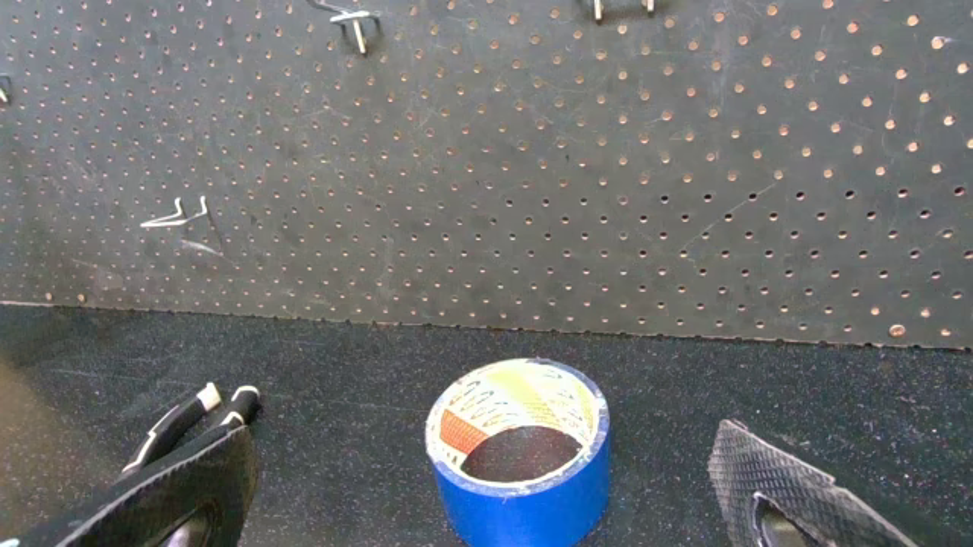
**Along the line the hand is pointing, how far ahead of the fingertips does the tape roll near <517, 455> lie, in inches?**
4.4

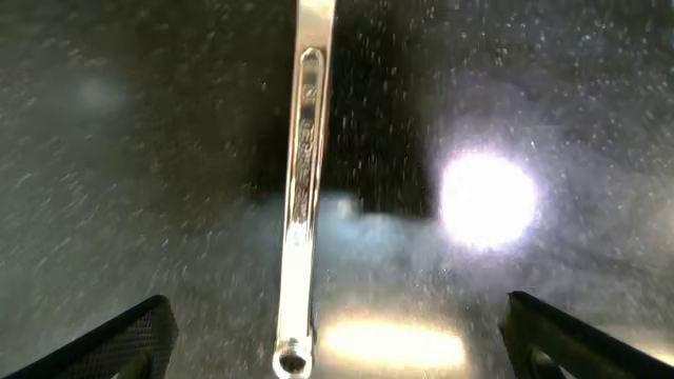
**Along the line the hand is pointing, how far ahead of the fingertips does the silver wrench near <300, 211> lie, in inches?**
2.1

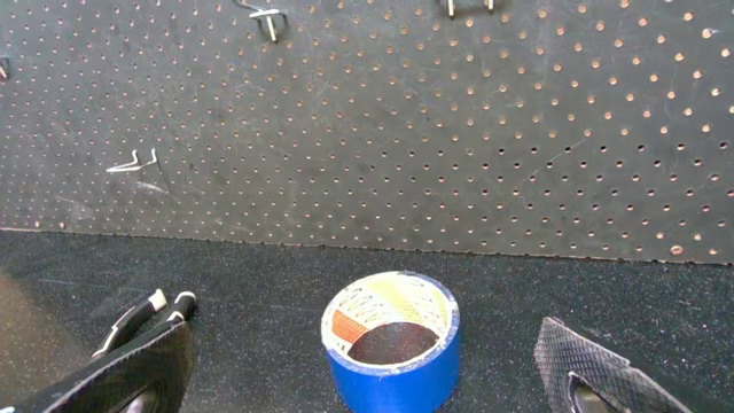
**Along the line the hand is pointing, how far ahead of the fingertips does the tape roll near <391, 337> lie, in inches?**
4.6

